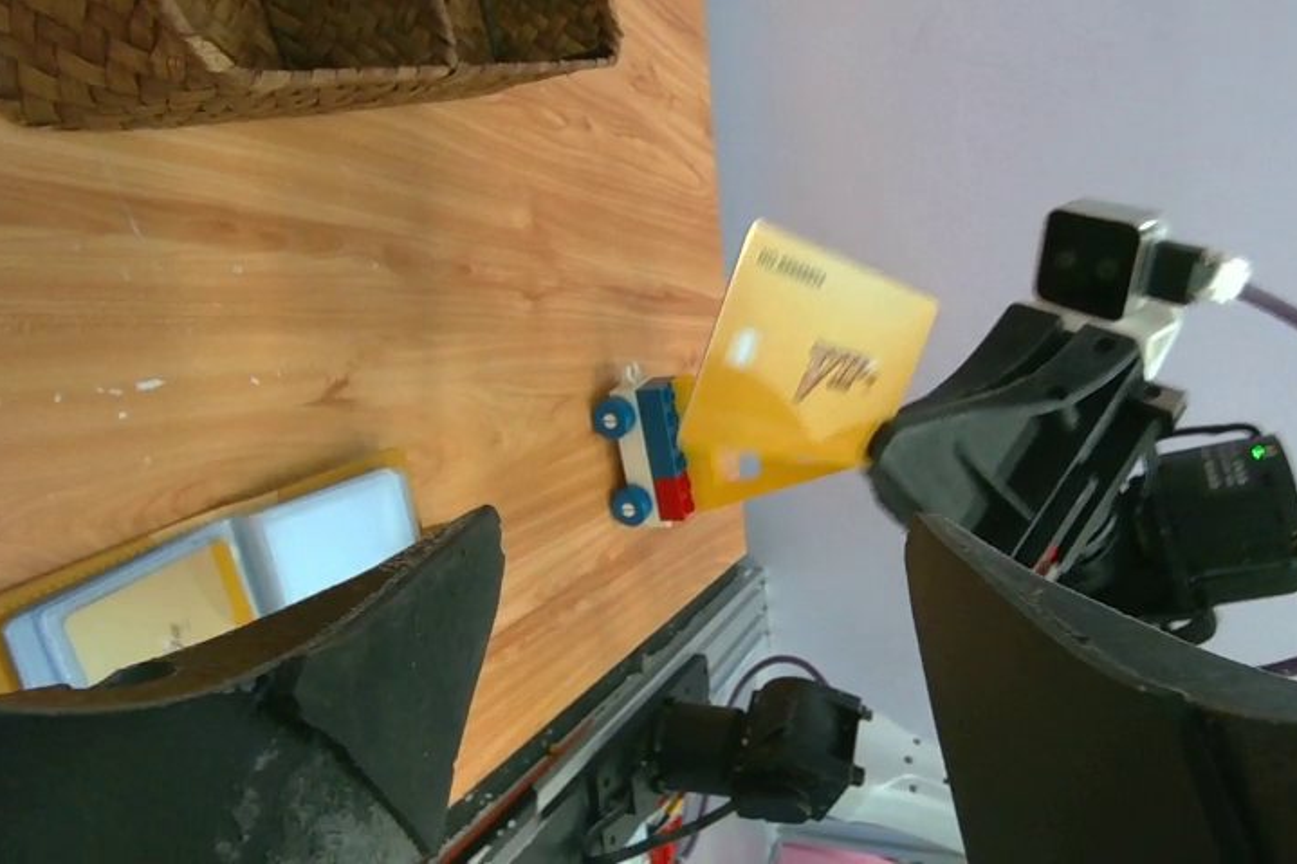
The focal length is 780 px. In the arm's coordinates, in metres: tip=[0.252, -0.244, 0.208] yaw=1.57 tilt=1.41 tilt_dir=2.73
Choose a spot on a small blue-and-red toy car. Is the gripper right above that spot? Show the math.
Small blue-and-red toy car: at (648, 451)
Where the gripper would land: (57, 554)
Error right in the image ≈ 0.325 m
Error up in the image ≈ 0.098 m
Image right, in the arm's axes = (cos(yaw), sin(yaw)) = (cos(1.57), sin(1.57)) = (0.001, 1.000)
Image up, in the arm's axes = (-sin(yaw), cos(yaw)) = (-1.000, 0.001)
Move = error right * image right + error up * image up = 0.325 * (0.001, 1.000) + 0.098 * (-1.000, 0.001) = (-0.098, 0.325) m
New position = tip + move = (0.252, -0.244) + (-0.098, 0.325) = (0.154, 0.081) m
Distance to move = sqrt((-0.098)^2 + 0.325^2) = 0.339 m
Lined up (within 0.02 m)? 0.339 >= 0.02, so no
